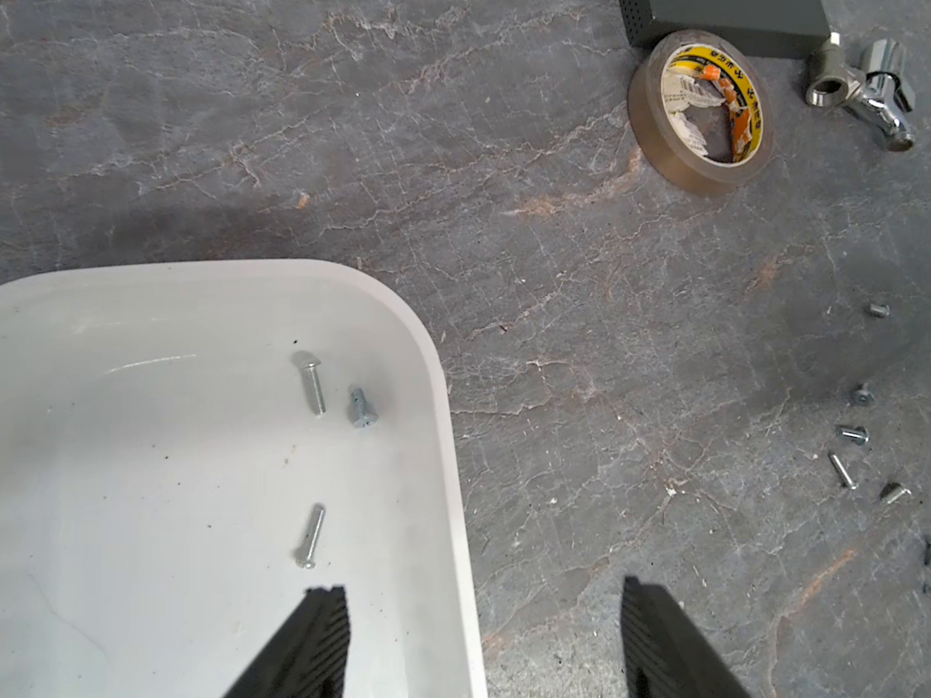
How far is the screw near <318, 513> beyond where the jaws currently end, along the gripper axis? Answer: 4.1 in.
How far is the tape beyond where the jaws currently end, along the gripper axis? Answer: 12.3 in.
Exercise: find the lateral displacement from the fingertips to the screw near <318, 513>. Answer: Left: 2.7 in.
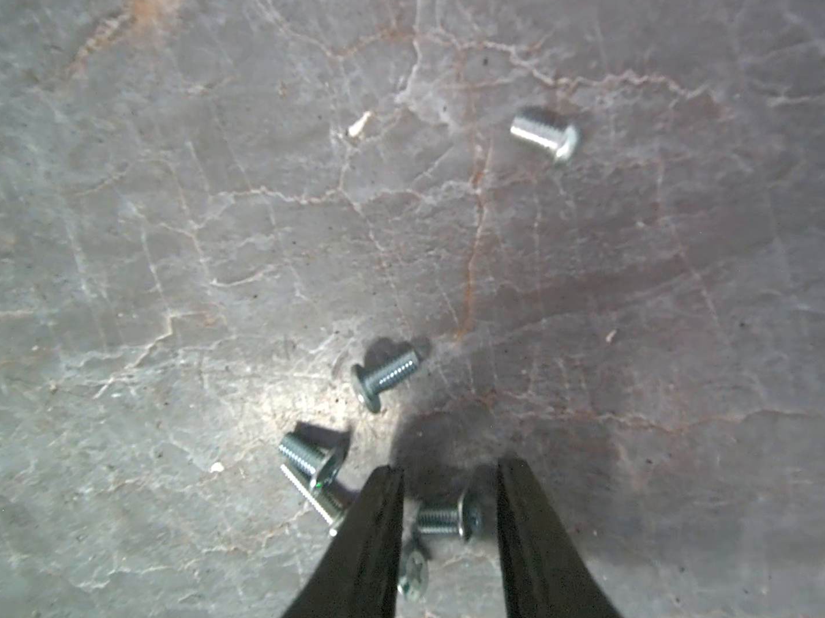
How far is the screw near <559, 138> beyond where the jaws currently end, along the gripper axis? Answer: 0.8 in.
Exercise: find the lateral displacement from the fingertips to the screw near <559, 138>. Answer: Right: 0.8 in.
